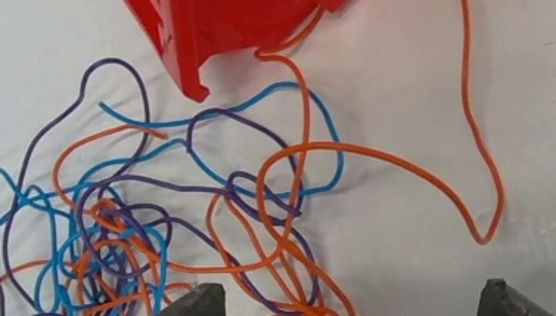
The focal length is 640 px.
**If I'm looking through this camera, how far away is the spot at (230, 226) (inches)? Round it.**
9in

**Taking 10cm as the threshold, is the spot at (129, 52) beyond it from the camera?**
yes

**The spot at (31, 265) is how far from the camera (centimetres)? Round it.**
29cm

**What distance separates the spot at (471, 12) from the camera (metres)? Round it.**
0.20m

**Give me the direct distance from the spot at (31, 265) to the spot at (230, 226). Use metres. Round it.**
0.11m

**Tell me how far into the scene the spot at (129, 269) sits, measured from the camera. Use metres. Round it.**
0.26m

